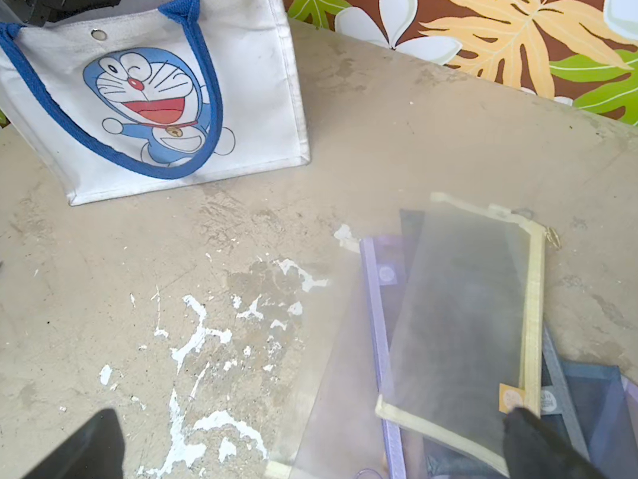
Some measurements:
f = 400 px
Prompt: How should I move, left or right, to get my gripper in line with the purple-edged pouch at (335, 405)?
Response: right

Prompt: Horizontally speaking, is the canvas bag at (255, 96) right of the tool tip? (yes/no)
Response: no

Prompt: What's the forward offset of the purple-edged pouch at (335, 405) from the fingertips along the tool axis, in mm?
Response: 174 mm

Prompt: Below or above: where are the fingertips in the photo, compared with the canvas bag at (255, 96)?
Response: below

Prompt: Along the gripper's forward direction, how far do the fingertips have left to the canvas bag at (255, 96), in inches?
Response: 15.1 in

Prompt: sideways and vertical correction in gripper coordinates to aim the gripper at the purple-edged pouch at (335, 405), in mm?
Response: right by 20 mm, down by 210 mm

